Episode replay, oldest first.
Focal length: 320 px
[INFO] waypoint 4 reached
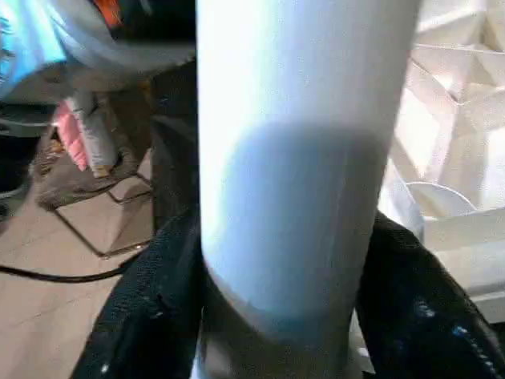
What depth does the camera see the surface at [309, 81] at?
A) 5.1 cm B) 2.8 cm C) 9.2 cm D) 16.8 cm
A
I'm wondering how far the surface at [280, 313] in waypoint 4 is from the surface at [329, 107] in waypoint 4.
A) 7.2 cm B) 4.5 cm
B
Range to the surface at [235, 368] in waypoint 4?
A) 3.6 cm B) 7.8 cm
B
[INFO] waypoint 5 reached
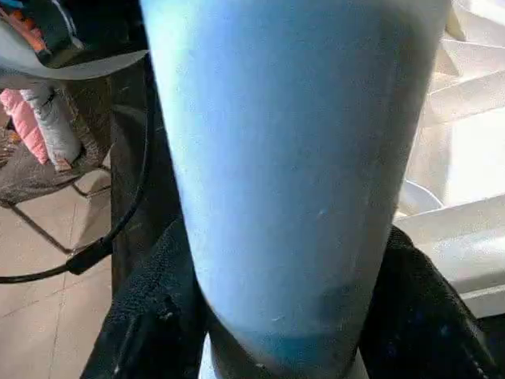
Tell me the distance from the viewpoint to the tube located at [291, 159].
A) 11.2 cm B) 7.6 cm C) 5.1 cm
C
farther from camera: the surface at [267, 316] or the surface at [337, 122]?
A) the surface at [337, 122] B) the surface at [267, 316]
B
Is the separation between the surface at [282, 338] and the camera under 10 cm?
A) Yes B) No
A
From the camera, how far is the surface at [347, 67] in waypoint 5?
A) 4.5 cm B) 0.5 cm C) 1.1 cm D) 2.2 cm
A
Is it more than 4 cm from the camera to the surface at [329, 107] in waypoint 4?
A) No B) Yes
B
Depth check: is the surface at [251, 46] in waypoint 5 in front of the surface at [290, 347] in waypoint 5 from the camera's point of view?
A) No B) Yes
B
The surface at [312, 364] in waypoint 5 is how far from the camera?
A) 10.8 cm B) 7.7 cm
B
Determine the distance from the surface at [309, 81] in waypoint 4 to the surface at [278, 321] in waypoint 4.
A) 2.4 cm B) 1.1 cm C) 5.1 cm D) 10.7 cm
C
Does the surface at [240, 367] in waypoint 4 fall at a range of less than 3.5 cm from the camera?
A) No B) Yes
A
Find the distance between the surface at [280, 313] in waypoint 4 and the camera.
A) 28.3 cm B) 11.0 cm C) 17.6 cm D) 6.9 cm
D
